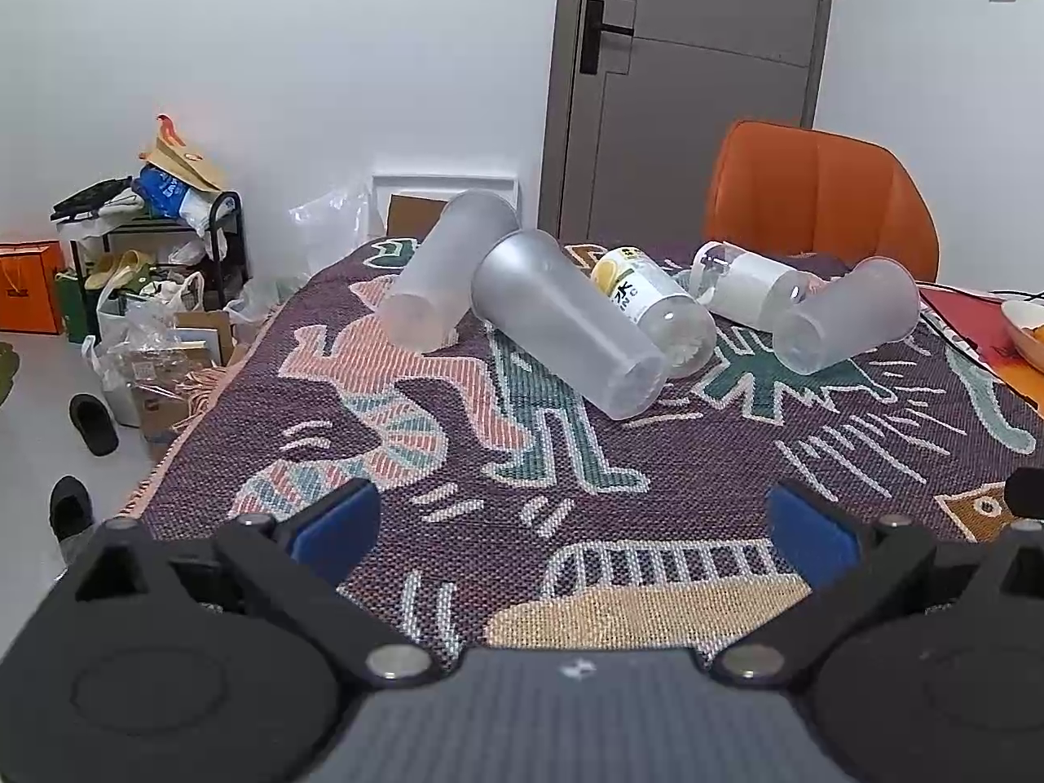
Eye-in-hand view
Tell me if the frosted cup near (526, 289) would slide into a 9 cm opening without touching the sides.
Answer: yes
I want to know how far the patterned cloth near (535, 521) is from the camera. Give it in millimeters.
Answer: 301 mm
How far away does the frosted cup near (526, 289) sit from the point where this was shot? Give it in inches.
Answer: 16.7 in
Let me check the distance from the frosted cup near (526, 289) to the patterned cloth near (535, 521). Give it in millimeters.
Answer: 177 mm
